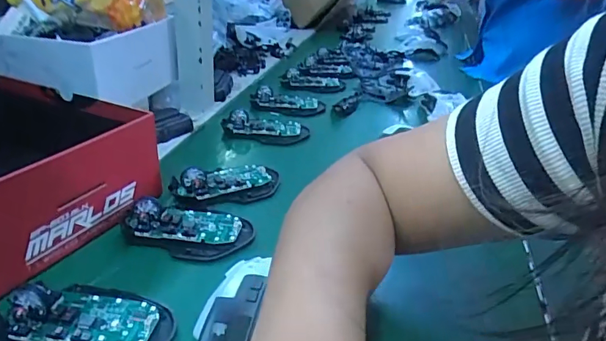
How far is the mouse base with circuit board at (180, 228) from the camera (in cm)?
42.5
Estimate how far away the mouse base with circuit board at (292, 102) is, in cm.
74.4
